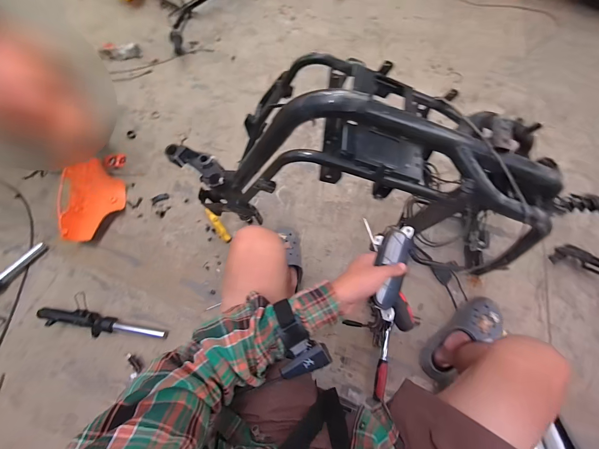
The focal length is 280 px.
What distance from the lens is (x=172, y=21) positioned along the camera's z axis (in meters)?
1.238

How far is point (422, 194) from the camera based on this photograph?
0.456 metres

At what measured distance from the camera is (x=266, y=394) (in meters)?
0.429

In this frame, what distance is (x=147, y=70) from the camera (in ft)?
3.772

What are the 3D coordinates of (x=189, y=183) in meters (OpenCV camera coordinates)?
(-0.384, -0.142, 0.985)

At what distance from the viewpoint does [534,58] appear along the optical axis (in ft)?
4.140

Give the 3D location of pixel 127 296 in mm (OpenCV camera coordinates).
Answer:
(-511, 214, 840)

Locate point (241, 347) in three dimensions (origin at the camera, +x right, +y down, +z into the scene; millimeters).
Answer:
(-73, 156, 359)

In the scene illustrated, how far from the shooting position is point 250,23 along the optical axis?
1.287 meters

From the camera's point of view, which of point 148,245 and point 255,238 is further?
point 148,245

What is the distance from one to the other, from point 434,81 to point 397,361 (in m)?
1.129

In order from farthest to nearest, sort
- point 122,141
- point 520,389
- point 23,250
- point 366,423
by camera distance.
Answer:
1. point 122,141
2. point 23,250
3. point 366,423
4. point 520,389

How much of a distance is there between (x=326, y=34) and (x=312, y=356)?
137.5 centimetres

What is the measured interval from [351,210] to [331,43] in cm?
81.6

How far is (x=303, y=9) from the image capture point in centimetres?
132.9

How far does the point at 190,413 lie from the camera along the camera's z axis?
306 mm

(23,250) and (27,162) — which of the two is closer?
(23,250)

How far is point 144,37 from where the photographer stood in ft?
4.243

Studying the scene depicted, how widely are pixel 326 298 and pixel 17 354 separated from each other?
0.894m

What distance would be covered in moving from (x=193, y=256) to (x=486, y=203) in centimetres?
79.2

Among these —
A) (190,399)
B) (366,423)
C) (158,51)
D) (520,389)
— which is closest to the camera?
(190,399)

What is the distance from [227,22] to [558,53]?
4.918 feet

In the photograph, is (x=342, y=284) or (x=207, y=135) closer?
(x=342, y=284)
